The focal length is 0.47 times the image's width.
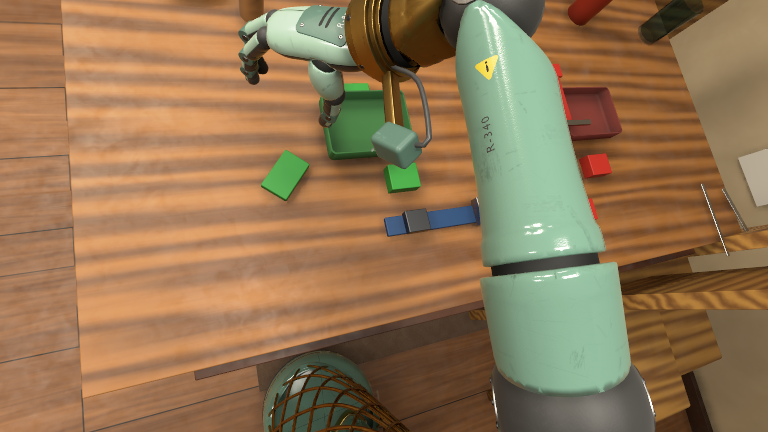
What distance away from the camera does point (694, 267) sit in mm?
1919

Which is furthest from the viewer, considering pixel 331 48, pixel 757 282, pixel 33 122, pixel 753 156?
pixel 753 156

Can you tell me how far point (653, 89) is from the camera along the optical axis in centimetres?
104.8

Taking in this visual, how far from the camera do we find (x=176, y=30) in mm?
666

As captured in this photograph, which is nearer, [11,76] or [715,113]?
[11,76]

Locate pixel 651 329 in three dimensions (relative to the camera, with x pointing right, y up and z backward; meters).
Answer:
(0.921, -0.391, -1.284)

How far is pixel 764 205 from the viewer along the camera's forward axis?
1.628 metres

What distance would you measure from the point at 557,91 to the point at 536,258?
82 millimetres

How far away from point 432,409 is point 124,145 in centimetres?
150.9

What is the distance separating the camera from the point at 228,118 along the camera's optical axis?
0.658 metres

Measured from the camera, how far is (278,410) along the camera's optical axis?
1241 millimetres

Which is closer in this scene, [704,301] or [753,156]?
[704,301]

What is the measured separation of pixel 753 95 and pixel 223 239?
218.9 centimetres

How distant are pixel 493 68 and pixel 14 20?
207.3cm

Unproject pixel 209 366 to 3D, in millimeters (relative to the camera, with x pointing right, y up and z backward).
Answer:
(-263, -227, -562)

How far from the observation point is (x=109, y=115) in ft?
1.969

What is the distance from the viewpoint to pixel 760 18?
1.562 m

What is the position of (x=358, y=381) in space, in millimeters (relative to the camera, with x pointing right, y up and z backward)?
(-92, -594, -1340)

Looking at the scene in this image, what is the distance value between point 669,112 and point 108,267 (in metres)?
1.356

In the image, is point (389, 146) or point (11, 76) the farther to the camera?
point (11, 76)

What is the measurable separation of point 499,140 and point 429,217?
1.815ft

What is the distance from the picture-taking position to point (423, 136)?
2.544ft

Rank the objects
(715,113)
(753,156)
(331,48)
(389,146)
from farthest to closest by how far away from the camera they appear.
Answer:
1. (715,113)
2. (753,156)
3. (331,48)
4. (389,146)
